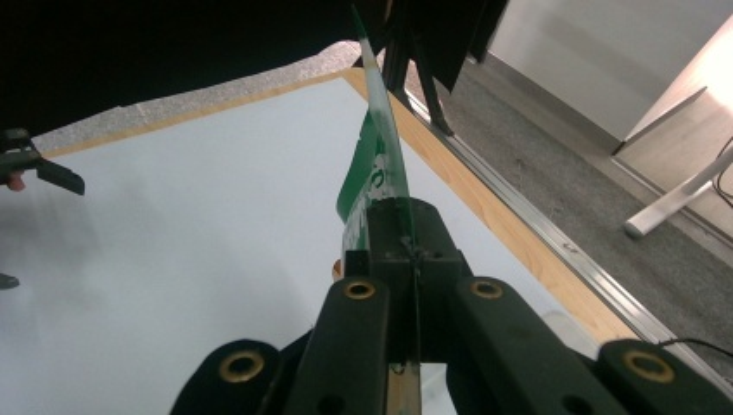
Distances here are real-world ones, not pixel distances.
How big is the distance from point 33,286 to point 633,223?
1.52 meters

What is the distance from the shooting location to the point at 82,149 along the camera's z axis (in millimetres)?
460

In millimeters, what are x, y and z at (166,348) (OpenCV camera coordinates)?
(-178, 127, 334)

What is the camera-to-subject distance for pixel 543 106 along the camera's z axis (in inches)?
64.77

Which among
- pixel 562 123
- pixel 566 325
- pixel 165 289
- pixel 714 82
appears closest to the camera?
pixel 566 325

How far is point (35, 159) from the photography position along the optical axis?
334 millimetres

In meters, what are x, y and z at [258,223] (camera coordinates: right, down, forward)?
(-0.120, 0.019, 0.421)

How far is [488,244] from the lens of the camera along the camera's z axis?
43.8cm

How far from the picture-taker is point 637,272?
120.2 cm

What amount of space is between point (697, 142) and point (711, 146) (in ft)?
0.18

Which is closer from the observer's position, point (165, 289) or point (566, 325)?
point (566, 325)

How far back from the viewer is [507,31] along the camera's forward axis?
1.63 m

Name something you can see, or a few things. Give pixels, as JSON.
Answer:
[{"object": "pouch", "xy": [377, 163]}]

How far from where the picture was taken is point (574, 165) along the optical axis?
1461mm

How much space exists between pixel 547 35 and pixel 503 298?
5.745ft

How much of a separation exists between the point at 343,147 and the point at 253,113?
140 mm

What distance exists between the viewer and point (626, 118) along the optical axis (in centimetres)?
142.2
